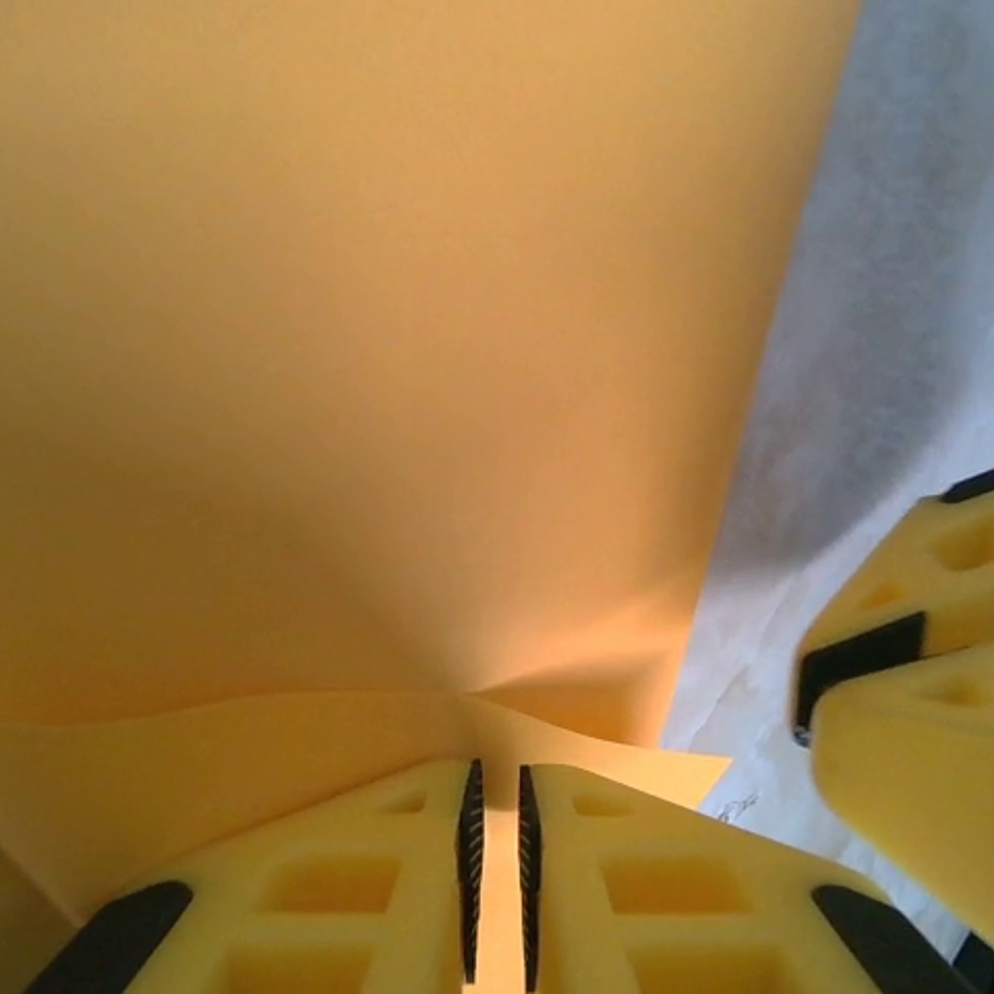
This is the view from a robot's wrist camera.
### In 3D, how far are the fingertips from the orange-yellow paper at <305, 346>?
The orange-yellow paper at <305, 346> is 2.2 in away.

